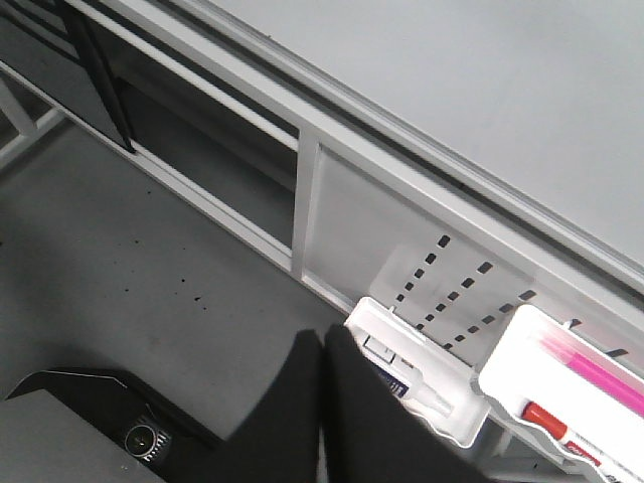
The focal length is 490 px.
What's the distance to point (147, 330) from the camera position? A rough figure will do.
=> 1.08 m
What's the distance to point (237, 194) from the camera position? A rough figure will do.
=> 1.20 m
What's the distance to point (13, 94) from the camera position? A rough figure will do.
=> 1.09 m
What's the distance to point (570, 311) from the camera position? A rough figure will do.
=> 0.39 m
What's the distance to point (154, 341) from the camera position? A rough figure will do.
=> 1.07 m
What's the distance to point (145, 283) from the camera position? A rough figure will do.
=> 1.12 m
